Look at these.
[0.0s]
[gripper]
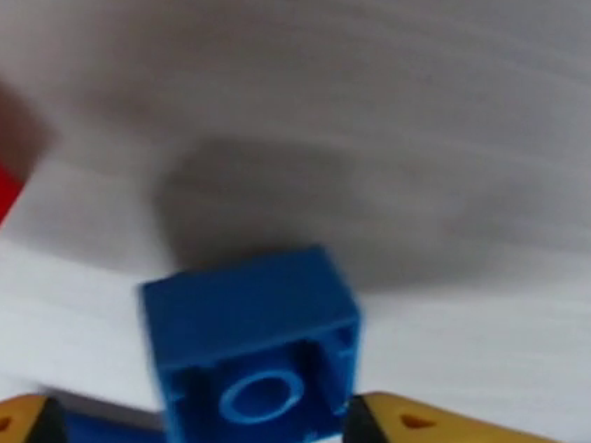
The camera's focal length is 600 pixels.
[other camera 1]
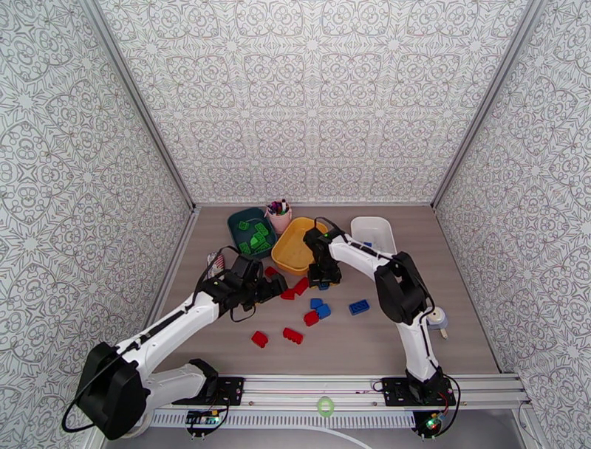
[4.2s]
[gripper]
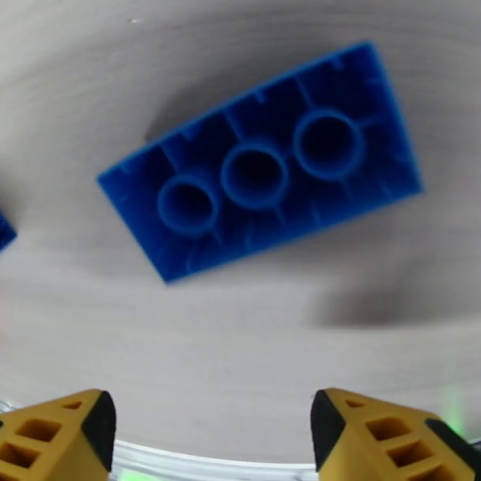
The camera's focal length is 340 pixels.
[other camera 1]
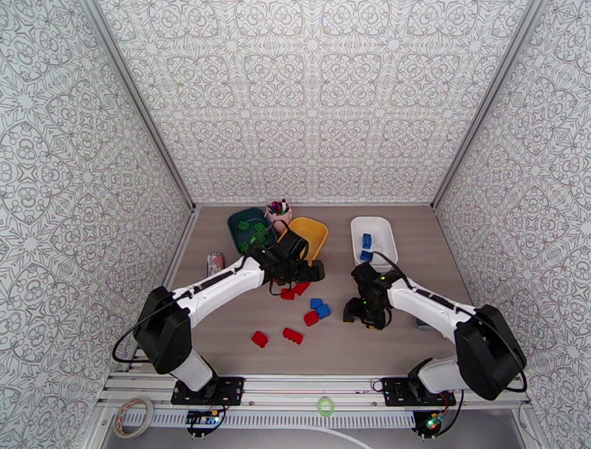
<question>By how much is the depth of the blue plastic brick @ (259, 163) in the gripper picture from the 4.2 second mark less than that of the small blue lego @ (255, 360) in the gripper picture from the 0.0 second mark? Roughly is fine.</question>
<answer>2 centimeters</answer>
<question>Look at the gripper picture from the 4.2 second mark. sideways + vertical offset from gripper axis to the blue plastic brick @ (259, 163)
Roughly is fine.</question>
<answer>right 1 centimeter / up 7 centimeters</answer>
